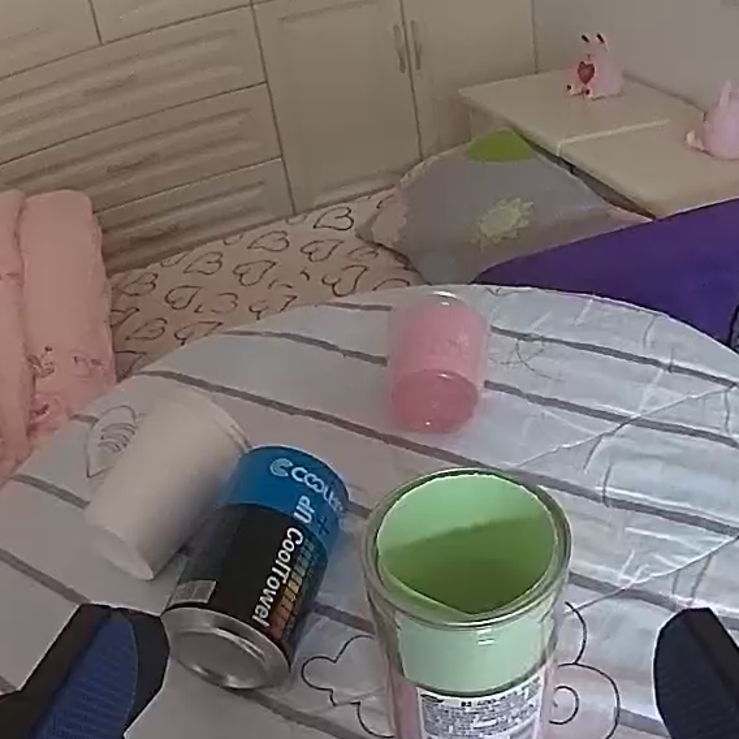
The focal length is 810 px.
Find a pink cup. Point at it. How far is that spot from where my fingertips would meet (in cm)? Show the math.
Where the fingertips would meet: pixel (398, 633), depth ≈ 12.9 cm
Pink cup: pixel (439, 332), depth ≈ 47.5 cm
Forward = object depth - fingertip depth = 47.5 - 12.9 = 34.6 cm
Right of the fingertips ≈ 2.7 cm
Down from the fingertips ≈ -8.4 cm
Distance = sqrt(forward^2 + right^2 + down^2) = sqrt(34.6^2 + 2.7^2 + (-8.4)^2) = 35.7 cm
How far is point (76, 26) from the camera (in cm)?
169.4
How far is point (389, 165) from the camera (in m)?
2.19
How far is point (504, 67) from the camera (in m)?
2.12
